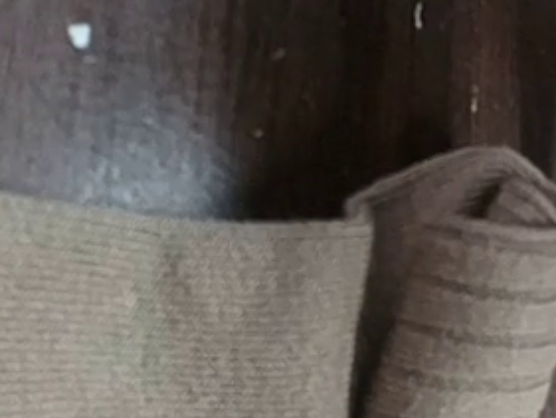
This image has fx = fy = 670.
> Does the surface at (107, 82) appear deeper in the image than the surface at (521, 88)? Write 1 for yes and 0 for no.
0
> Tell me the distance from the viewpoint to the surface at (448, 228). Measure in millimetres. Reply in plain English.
I'd say 85 millimeters.
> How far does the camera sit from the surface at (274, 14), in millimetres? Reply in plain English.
Estimated at 97 millimeters.
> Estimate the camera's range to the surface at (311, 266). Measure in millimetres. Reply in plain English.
90 millimeters from the camera.
